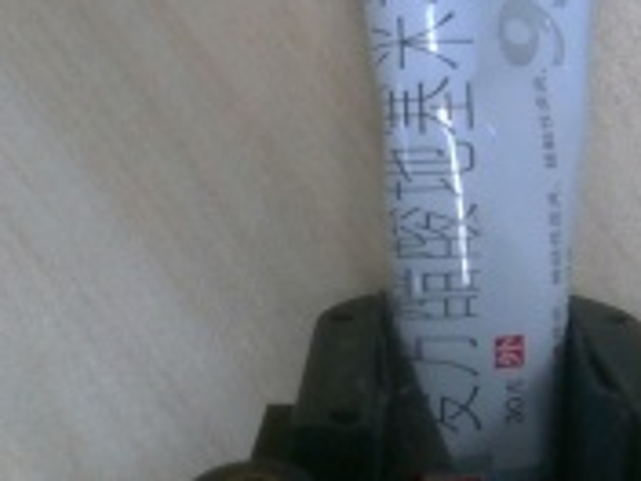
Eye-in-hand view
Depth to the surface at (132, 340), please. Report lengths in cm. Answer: 11.6 cm
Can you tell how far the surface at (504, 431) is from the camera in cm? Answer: 7.7 cm
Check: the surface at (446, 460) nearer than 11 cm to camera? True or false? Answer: true
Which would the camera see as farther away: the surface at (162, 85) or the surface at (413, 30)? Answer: the surface at (162, 85)
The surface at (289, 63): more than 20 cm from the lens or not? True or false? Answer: false
